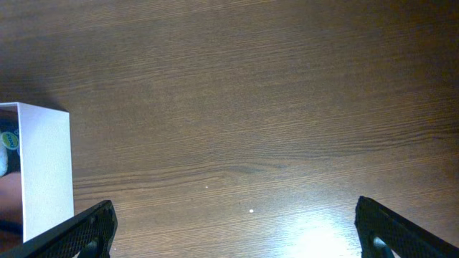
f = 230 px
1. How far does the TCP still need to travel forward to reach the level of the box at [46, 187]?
0.172 m
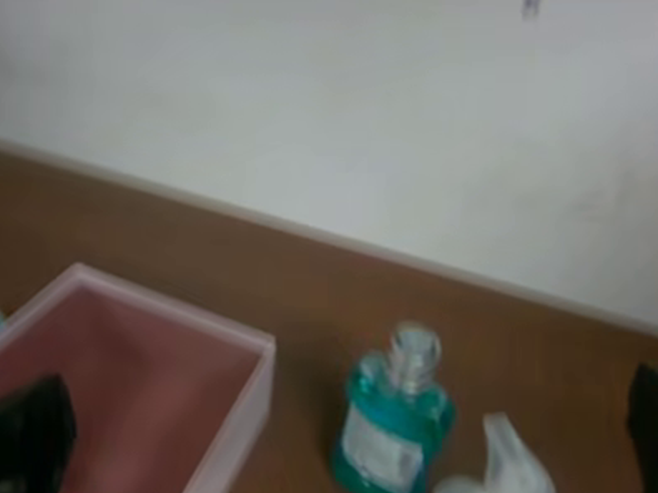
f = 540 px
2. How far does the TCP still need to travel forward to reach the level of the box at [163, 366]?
0.317 m
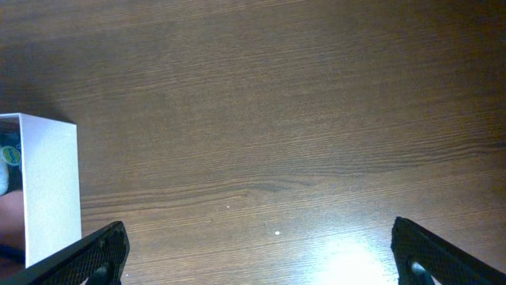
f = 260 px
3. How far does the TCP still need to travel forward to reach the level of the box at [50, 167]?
0.194 m
